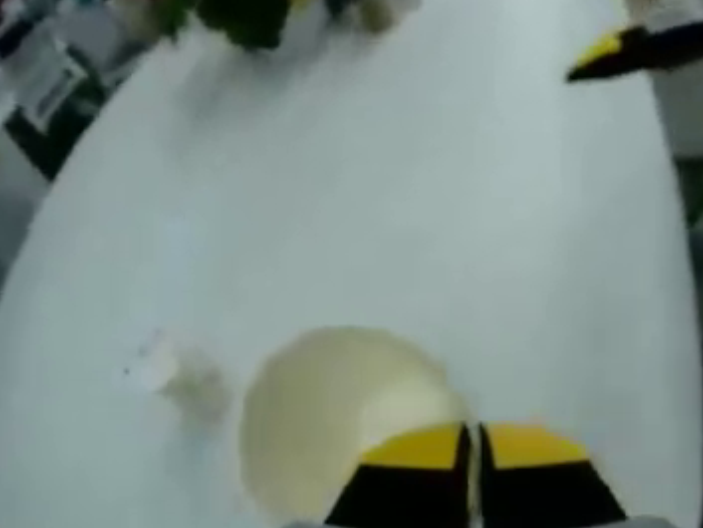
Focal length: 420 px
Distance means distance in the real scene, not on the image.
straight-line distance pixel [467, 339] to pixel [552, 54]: 43.4 centimeters
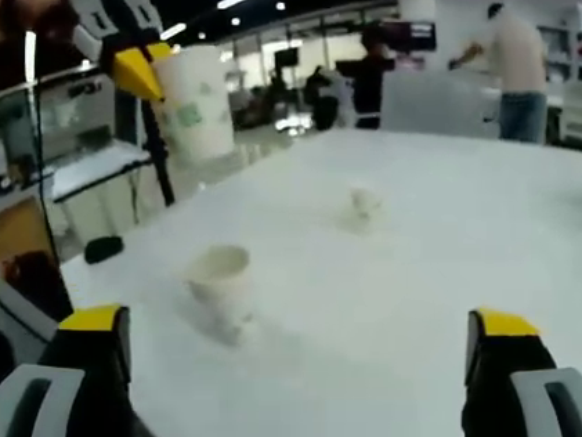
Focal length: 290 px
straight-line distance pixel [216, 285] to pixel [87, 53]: 23.3 centimeters
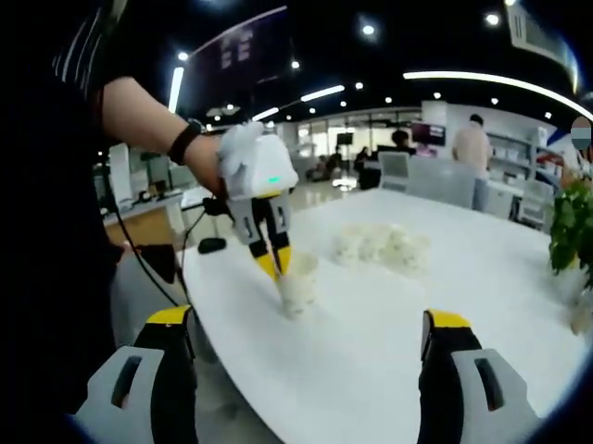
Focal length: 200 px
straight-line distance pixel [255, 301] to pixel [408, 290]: 31.2 centimeters
